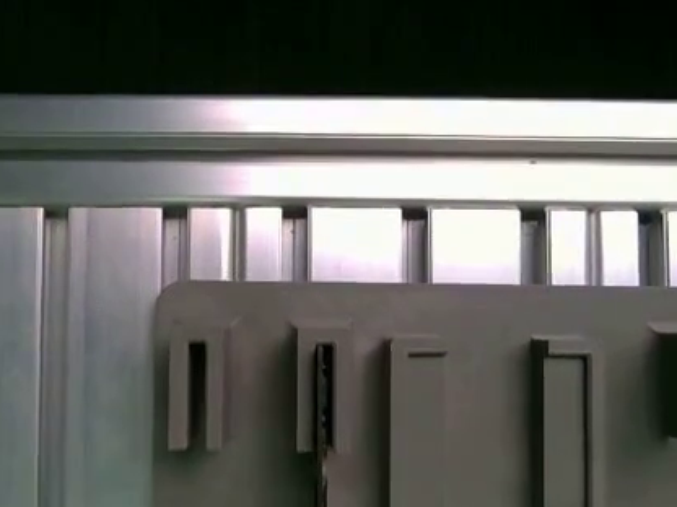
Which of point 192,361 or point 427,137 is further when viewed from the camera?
point 427,137

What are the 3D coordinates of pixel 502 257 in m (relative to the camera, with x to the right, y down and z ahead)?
(0.053, 0.002, 0.220)

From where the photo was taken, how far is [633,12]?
1.017 metres

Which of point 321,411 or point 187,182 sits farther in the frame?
point 187,182

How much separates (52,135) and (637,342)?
0.661 ft

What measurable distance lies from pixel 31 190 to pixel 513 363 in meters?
0.166

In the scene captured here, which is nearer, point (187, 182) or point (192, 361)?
point (192, 361)

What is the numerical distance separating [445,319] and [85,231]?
4.74 inches

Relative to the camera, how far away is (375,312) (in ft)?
0.680

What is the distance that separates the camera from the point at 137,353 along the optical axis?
0.667 feet

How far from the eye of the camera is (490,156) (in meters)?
0.225

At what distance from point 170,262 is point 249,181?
0.038 metres

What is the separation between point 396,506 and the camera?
19.0 cm

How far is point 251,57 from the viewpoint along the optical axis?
954 millimetres

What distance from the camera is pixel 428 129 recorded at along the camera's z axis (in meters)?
0.221

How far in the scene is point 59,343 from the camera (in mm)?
202

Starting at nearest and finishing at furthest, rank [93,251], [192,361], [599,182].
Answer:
[192,361], [93,251], [599,182]

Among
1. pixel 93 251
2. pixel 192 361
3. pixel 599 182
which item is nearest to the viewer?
pixel 192 361

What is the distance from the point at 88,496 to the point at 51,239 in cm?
8.5

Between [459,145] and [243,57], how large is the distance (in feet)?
2.598

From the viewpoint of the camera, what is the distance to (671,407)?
0.208 meters

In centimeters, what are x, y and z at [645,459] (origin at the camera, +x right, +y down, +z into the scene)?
(9.8, 6.6, 21.1)

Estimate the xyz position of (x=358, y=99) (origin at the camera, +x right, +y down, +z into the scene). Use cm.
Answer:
(0.6, -5.1, 22.0)
